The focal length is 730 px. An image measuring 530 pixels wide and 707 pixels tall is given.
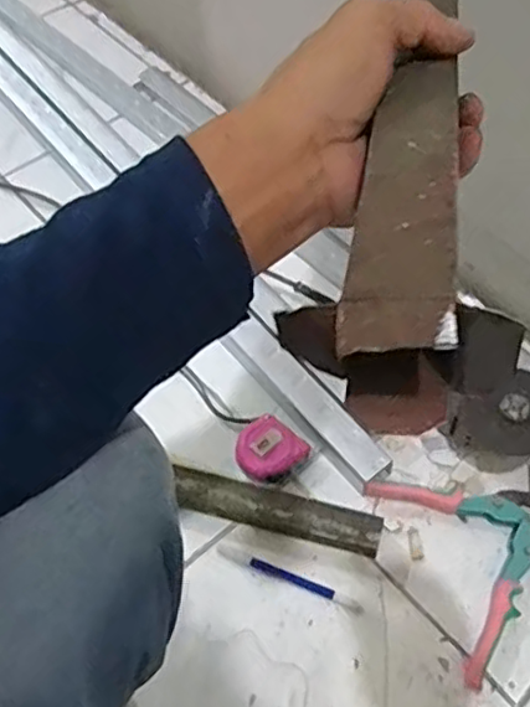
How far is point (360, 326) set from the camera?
0.658ft

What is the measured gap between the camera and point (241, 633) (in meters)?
0.687

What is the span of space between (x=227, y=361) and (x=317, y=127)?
55.7cm

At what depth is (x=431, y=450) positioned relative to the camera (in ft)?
2.549

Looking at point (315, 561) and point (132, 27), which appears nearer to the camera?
point (315, 561)

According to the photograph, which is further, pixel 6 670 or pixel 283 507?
pixel 283 507

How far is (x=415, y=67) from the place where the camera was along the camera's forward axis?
323mm

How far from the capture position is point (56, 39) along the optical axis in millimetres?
1251

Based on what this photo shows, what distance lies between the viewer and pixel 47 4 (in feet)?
4.483

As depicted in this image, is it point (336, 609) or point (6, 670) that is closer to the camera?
point (6, 670)

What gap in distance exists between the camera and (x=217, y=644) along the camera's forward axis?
68.3 centimetres

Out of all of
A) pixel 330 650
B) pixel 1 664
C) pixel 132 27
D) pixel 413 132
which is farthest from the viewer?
pixel 132 27

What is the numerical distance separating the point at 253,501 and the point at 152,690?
190 mm

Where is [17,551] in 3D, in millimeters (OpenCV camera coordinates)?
(-102, 82, 310)

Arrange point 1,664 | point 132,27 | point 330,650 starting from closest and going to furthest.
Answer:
point 1,664 → point 330,650 → point 132,27

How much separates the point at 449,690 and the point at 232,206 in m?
0.551

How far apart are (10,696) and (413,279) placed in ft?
0.793

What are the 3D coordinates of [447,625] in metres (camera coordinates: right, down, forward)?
(0.174, 0.260, 0.686)

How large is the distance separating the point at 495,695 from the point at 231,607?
10.02 inches

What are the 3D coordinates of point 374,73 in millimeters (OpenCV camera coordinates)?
(43, -111, 283)

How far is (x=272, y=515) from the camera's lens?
71.9 cm

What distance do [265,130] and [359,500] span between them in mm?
545

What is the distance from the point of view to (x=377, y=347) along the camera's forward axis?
0.193 meters
